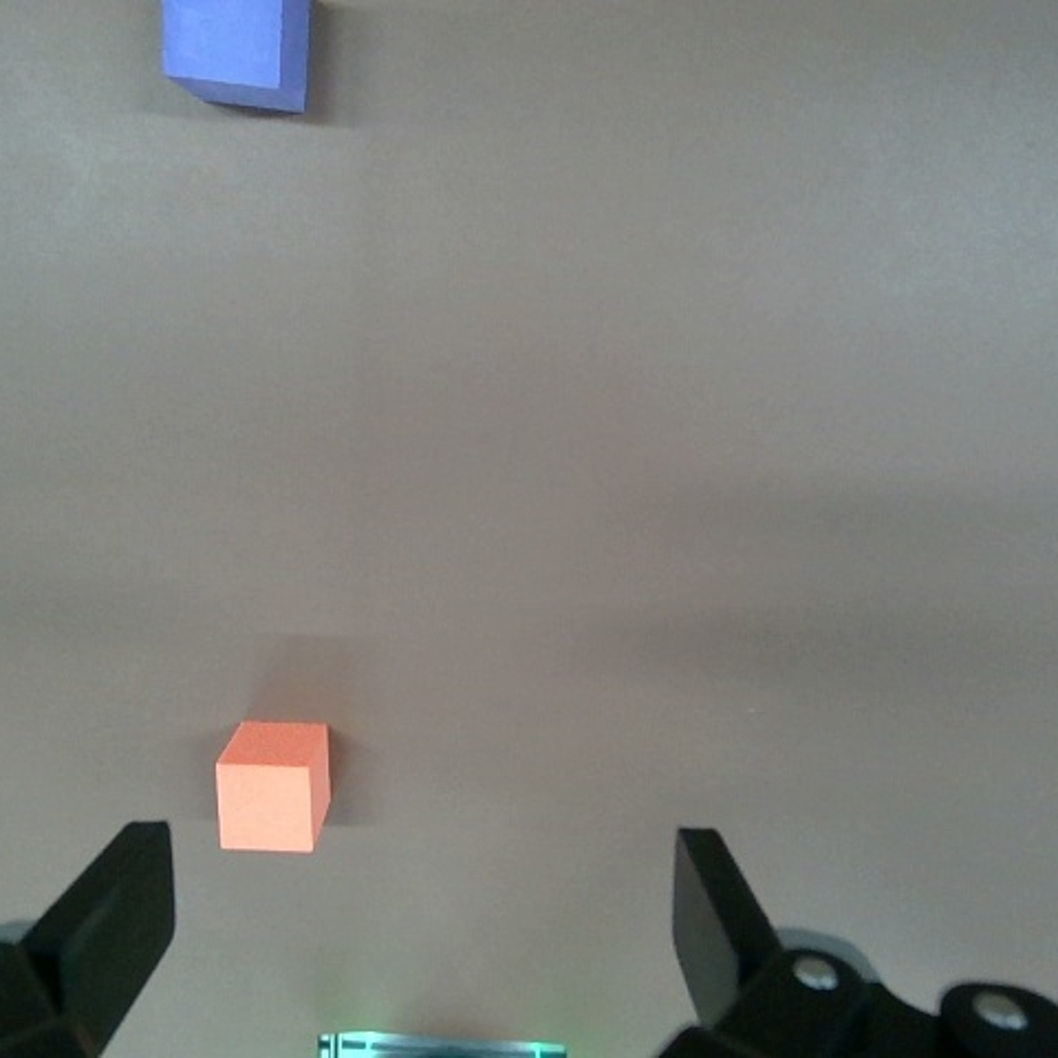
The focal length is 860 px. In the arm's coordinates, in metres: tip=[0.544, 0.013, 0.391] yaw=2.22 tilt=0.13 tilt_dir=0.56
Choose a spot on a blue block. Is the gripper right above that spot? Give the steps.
Blue block: at (234, 54)
Spot straight below the gripper: (472, 473)
Offset right in the image ≈ -0.114 m
Offset up in the image ≈ 0.228 m
Image right, in the arm's axes = (cos(yaw), sin(yaw)) = (cos(2.22), sin(2.22)) = (-0.605, 0.797)
Image up, in the arm's axes = (-sin(yaw), cos(yaw)) = (-0.797, -0.605)
Move = offset right · image right + offset up · image up = -0.114 · (-0.605, 0.797) + 0.228 · (-0.797, -0.605) = (-0.113, -0.229) m
Goal = tip + move = (0.544, 0.013) + (-0.113, -0.229) = (0.431, -0.216) m
Distance to move = √((-0.113)² + (-0.229)²) = 0.255 m
Lined up (within 0.02 m)? 0.255 ≥ 0.02, so no
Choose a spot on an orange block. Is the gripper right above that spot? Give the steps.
Orange block: at (274, 765)
Spot straight below the gripper: (472, 473)
Offset right in the image ≈ -0.128 m
Offset up in the image ≈ -0.177 m
Image right, in the arm's axes = (cos(yaw), sin(yaw)) = (cos(2.22), sin(2.22)) = (-0.605, 0.797)
Image up, in the arm's axes = (-sin(yaw), cos(yaw)) = (-0.797, -0.605)
Move = offset right · image right + offset up · image up = -0.128 · (-0.605, 0.797) + (-0.177) · (-0.797, -0.605) = (0.219, 0.005) m
Goal = tip + move = (0.544, 0.013) + (0.219, 0.005) = (0.763, 0.018) m
Distance to move = √(0.219² + 0.005²) = 0.219 m
Lined up (within 0.02 m)? 0.219 ≥ 0.02, so no
